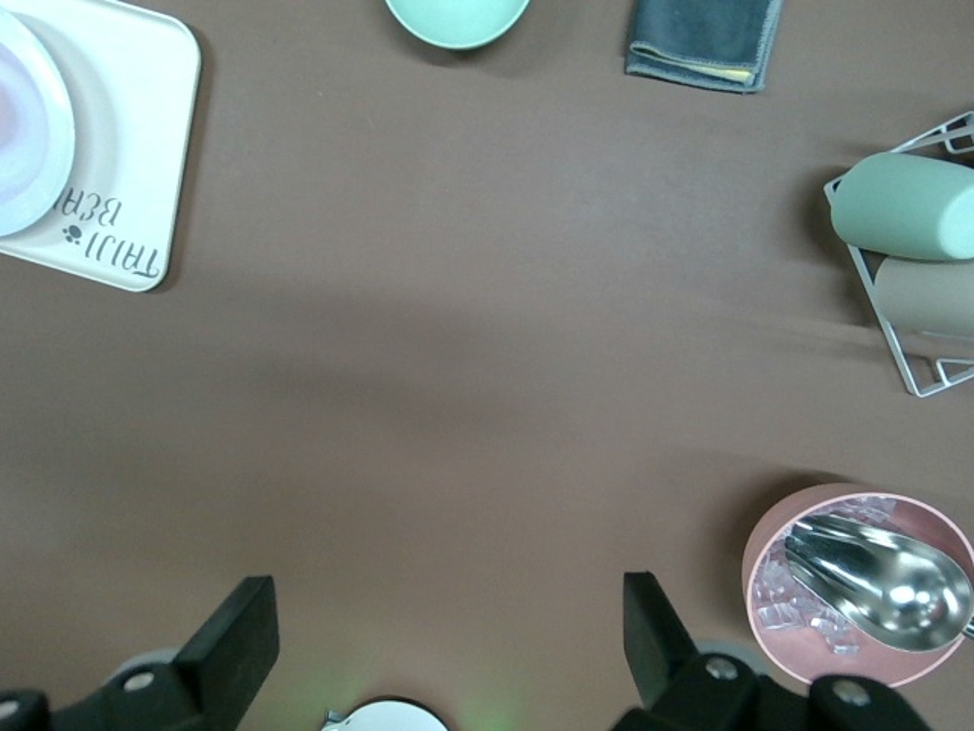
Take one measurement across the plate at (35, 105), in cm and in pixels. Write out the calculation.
Real size ≈ 17.2 cm
Opposite edges: (37, 38), (37, 220)
Size in the image = 220 - 38 = 182 px
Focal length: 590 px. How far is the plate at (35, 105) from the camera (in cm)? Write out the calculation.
Depth = focal length · real size / size in the image = 590 · 17.2 / 182 = 55.8 cm
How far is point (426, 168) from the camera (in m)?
0.564
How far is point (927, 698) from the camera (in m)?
0.624
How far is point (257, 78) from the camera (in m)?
0.560
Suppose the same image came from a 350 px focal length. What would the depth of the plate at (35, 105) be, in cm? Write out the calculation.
Depth = focal length · real size / size in the image = 350 · 17.2 / 182 = 33.1 cm
